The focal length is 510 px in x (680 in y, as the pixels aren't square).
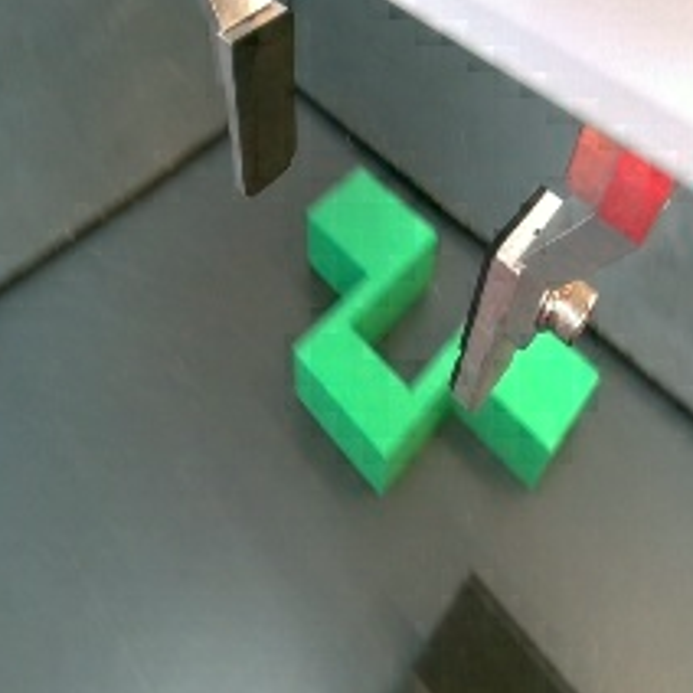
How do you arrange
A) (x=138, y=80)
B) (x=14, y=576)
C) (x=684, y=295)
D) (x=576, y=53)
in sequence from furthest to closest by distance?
1. (x=138, y=80)
2. (x=684, y=295)
3. (x=14, y=576)
4. (x=576, y=53)

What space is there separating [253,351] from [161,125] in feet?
0.486

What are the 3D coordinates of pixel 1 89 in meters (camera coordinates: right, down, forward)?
(-0.201, -0.112, 0.291)

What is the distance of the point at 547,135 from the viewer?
0.306 meters

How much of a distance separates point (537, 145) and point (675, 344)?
0.113 meters

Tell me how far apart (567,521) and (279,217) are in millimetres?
217

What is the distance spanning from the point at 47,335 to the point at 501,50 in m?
0.289

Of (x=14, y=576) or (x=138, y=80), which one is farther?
(x=138, y=80)

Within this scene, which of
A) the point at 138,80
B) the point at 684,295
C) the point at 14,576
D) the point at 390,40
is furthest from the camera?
the point at 390,40

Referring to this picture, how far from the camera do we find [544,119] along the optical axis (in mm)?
307

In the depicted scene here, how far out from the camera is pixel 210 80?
0.363 m

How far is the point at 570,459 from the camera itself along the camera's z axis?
262 millimetres

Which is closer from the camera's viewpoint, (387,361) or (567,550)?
(567,550)

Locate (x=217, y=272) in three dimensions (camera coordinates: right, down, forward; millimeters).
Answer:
(-80, -34, 314)

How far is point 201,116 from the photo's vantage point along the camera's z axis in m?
0.360

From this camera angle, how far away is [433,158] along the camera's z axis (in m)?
0.343

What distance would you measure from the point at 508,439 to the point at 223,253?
0.617 ft

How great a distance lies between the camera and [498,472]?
0.844 feet

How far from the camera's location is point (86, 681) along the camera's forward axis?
0.205 m

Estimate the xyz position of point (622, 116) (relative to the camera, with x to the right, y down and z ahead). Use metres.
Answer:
(0.036, -0.022, 0.068)

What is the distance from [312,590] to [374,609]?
0.028 m

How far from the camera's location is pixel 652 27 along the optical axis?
0.062 m

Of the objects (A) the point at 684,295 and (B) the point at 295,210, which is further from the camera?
(B) the point at 295,210
